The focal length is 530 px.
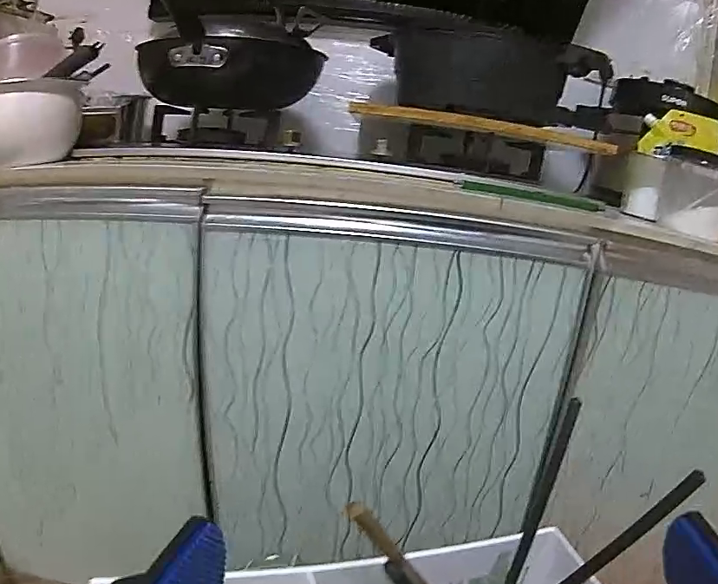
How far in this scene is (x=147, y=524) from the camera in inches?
27.40

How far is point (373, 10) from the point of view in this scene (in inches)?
39.16

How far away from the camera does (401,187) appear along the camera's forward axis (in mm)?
570

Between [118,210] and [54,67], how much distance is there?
0.761 ft

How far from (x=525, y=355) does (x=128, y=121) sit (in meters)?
0.860

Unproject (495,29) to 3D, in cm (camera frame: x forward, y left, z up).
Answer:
(72.8, -19.0, 40.7)

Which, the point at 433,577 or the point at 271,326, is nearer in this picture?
the point at 433,577

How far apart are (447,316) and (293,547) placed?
1.319ft

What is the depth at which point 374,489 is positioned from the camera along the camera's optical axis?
669 millimetres

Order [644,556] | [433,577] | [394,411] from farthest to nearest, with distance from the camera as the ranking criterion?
[644,556], [394,411], [433,577]

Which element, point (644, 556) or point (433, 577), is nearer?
point (433, 577)

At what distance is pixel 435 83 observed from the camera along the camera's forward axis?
77.3 cm

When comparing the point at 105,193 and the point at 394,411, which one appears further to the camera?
the point at 394,411

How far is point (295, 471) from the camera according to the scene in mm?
665

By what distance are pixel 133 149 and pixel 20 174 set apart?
0.156 metres

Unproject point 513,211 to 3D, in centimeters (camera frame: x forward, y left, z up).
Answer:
(57.1, -16.8, 9.3)

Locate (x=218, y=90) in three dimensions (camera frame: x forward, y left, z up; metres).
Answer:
(0.756, 0.219, 0.309)

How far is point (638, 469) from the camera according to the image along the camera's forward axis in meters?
0.642

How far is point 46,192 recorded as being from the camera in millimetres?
568

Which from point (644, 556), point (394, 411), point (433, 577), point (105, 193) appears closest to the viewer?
point (433, 577)

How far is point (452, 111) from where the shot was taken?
768 millimetres

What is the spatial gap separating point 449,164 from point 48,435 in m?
0.761

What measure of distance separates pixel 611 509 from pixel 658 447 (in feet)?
0.386
